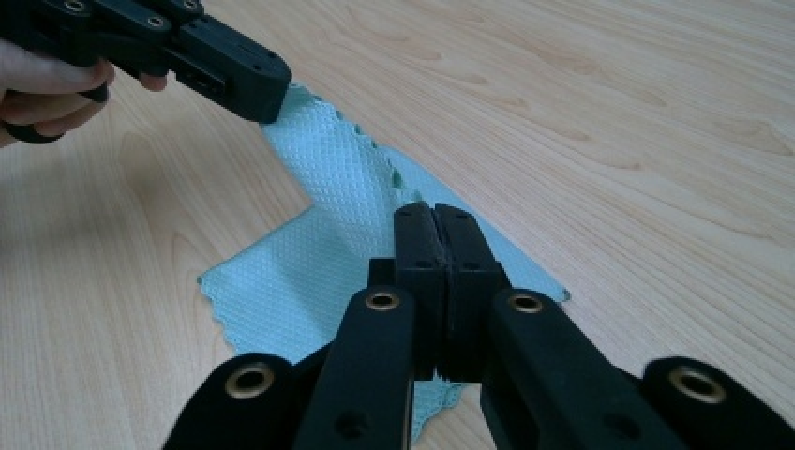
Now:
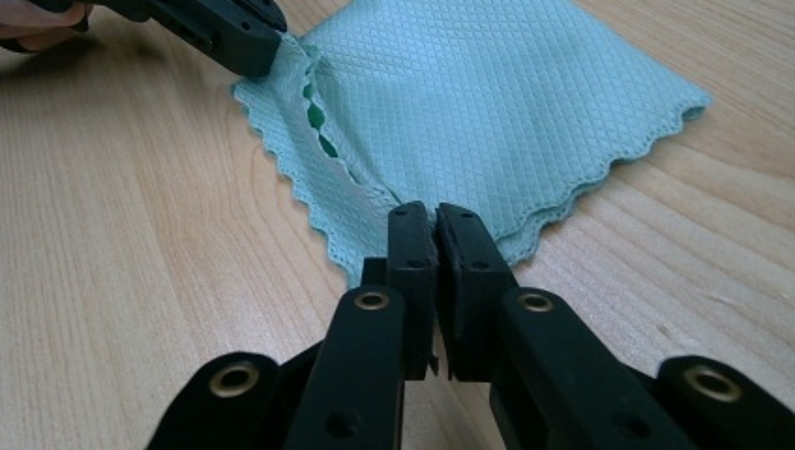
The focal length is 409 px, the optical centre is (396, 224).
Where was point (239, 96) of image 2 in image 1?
[204, 290]
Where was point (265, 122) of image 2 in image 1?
[226, 313]
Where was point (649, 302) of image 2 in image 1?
out of view
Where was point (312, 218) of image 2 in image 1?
hidden
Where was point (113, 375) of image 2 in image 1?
out of view
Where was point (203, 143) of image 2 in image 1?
[174, 326]
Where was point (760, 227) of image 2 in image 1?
hidden
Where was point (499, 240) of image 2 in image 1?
hidden
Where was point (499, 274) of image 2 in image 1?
on the gripper
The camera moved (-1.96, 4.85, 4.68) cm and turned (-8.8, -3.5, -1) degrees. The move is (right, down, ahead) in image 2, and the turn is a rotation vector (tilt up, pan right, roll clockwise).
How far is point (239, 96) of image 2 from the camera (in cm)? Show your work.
Match in image 1: (204, 290)
Lens distortion: small
Without the rotation = (204, 290) rotated by (8.8, 3.5, 1) degrees = (235, 223)
Parallax in y = 223 − 96 = 127 px
Pixels from centre = 223 − 224 = -1 px
Depth = (focal length × move down − pixels from centre × move ahead) ÷ parallax = (409 × 4.85 − (-1) × 4.68) ÷ 127 = (1983.65 − (-4.68)) ÷ 127 = 1988.33 ÷ 127 = 15.7 cm
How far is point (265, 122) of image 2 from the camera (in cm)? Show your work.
Match in image 1: (226, 313)
Lens distortion: small
Without the rotation = (226, 313) rotated by (8.8, 3.5, 1) degrees = (257, 245)
Parallax in y = 245 − 122 = 123 px
Pixels from centre = 245 − 224 = 21 px
Depth = (focal length × move down − pixels from centre × move ahead) ÷ parallax = (409 × 4.85 − 21 × 4.68) ÷ 123 = (1983.65 − 98.28) ÷ 123 = 1885.37 ÷ 123 = 15.3 cm
